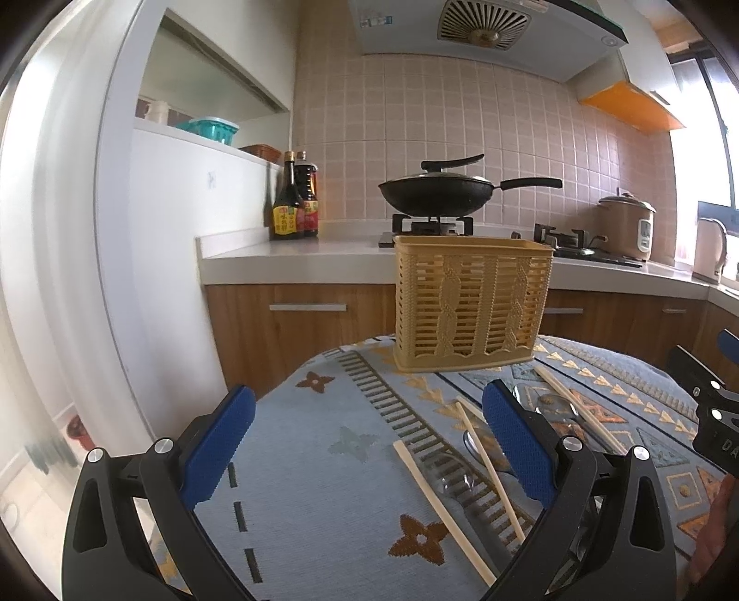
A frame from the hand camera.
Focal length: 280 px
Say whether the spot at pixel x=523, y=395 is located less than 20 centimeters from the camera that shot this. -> nope
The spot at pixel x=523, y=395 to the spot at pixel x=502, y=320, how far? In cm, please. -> About 8.7 centimeters apart.
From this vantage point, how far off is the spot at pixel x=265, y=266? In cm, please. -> Approximately 46.6 centimeters.
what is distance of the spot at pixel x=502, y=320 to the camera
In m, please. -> I'd say 0.295 meters.
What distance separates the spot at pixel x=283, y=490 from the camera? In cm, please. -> Roughly 16.7 centimeters.
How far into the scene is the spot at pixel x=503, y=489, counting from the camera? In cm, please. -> Approximately 15.6 centimeters.
